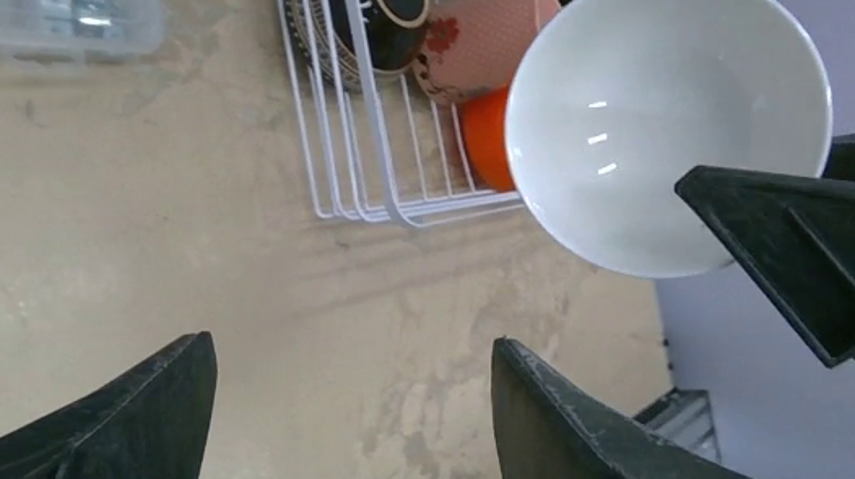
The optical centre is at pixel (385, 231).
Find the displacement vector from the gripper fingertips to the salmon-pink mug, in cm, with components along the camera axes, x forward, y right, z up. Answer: 37.1, 8.1, 17.8
